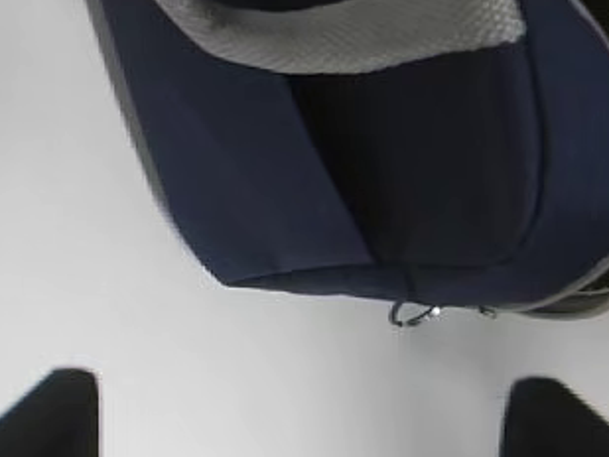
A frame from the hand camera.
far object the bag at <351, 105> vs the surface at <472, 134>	the bag at <351, 105>
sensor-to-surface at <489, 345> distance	41 centimetres
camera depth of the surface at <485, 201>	19 centimetres
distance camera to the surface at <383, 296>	26 centimetres
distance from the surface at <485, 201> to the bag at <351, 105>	5 centimetres
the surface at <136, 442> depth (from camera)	35 centimetres
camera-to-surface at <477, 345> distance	40 centimetres
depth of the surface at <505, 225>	19 centimetres
